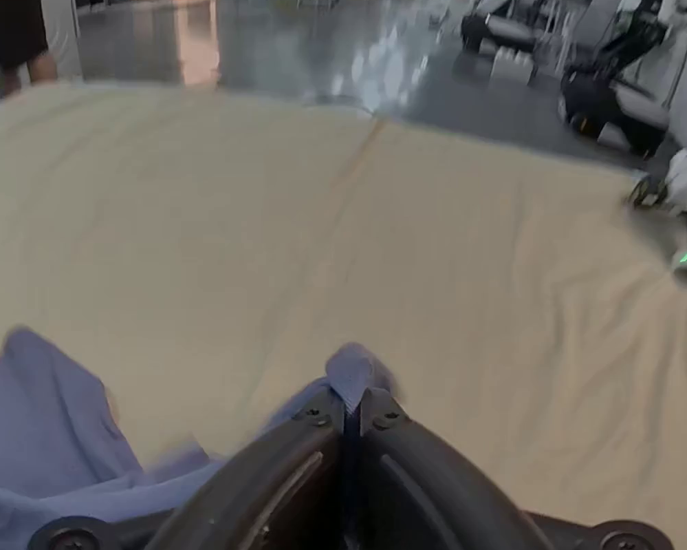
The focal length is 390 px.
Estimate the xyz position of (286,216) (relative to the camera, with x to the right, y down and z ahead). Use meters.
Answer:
(-0.068, -0.069, 0.459)

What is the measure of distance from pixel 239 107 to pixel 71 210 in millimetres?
381

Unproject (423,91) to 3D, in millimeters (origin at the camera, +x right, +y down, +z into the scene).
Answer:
(504, -1139, 2219)

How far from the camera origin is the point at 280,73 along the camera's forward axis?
2.332 meters

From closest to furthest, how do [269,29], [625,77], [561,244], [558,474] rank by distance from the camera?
[558,474], [561,244], [625,77], [269,29]

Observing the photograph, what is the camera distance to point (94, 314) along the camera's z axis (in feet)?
1.097

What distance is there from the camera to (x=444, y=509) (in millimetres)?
63

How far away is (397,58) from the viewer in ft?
9.024

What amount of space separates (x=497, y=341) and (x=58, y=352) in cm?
40.9

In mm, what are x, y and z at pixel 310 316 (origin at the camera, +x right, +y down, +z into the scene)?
(-30, 39, 360)

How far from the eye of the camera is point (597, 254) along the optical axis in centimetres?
44.3

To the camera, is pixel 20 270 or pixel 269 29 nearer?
pixel 20 270

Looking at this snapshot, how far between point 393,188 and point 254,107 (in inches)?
13.89

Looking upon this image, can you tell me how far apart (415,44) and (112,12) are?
4.830 m

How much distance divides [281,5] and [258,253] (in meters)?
5.267

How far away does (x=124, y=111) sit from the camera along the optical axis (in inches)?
25.91

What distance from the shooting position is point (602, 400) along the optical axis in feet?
0.991

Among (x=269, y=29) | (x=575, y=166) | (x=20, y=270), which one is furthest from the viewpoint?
(x=269, y=29)

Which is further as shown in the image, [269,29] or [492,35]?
[269,29]

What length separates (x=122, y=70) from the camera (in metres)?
2.375

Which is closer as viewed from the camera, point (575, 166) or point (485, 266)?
point (485, 266)

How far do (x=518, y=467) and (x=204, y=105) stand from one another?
2.463ft

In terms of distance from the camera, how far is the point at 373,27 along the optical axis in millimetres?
3540
